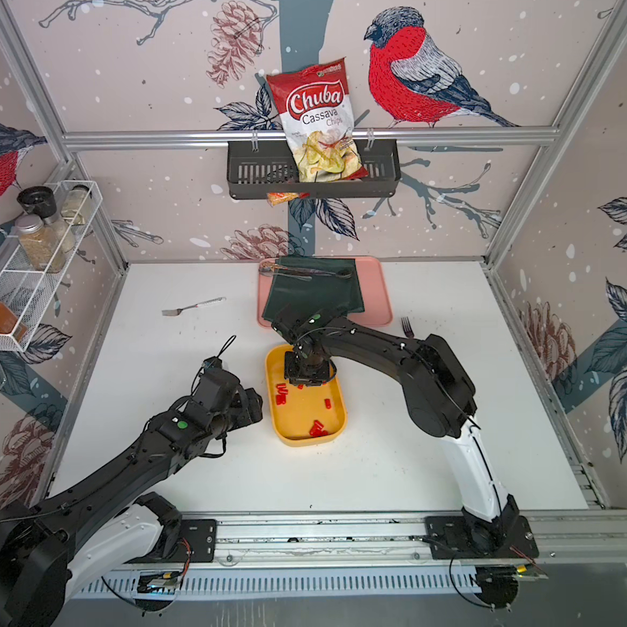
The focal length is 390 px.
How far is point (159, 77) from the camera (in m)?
0.874
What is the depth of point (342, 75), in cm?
85.6
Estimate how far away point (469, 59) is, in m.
0.851
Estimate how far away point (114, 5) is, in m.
0.759
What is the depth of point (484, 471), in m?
0.616
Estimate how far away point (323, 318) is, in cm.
73.5
